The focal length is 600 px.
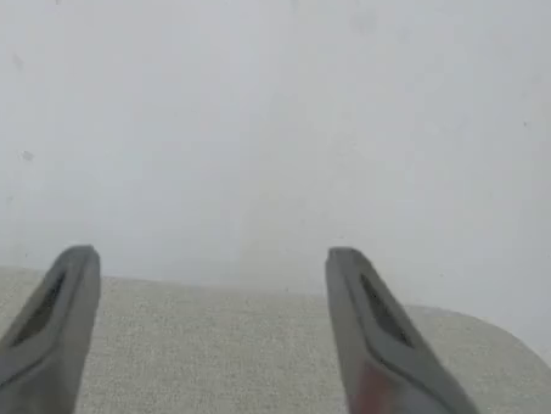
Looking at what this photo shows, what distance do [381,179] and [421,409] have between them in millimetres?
512

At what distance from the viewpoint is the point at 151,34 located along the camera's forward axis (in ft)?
1.673

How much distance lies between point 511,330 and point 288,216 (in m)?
0.281

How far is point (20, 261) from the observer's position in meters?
0.585

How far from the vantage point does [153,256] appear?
0.596 meters

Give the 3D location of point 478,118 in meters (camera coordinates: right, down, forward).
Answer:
(0.184, -0.080, 0.566)

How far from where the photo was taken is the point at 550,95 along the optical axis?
562 millimetres

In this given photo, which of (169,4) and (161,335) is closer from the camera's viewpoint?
(161,335)

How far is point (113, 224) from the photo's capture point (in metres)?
0.578

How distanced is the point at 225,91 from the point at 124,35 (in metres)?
0.099

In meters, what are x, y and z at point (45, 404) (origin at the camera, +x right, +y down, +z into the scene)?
(-0.032, 0.027, 0.079)

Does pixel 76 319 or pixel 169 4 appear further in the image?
pixel 169 4

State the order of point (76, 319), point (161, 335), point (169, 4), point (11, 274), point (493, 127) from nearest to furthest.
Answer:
point (76, 319) → point (161, 335) → point (11, 274) → point (169, 4) → point (493, 127)

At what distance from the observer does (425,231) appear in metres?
0.608

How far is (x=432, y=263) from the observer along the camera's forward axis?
624 mm

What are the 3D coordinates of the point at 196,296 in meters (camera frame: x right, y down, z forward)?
(-0.061, 0.069, 0.459)

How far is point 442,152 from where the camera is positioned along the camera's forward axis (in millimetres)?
576

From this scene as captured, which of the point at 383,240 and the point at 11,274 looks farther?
the point at 383,240

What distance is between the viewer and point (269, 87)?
1.760 feet

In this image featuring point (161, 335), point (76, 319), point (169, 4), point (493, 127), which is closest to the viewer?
point (76, 319)

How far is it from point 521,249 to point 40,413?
61.4 centimetres

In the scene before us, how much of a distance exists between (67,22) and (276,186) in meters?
0.236

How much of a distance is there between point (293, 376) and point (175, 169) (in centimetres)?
25.5
